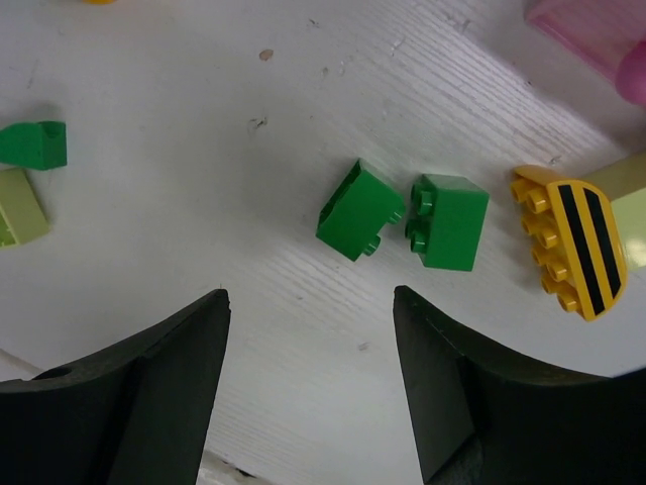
Reading the picture like a line of English text, which of the dark green curved lego at pixel 364,204 or the pale yellow-green lego at pixel 620,181 would you reach last? -> the pale yellow-green lego
Within the frame, could more equal-width items be lined up side by side to the left of the pale yellow-green square plastic brick at pixel 23,222 than to its right? -> no
Annotating this image, I draw a line starting at the pale yellow-green square plastic brick at pixel 23,222 and ending at the gripper. Does it head left or right? -> right
Which way should I push the dark green curved lego at pixel 364,204 to get it closer to the pale yellow-green lego at pixel 620,181: left or right, from the camera's view? -> right
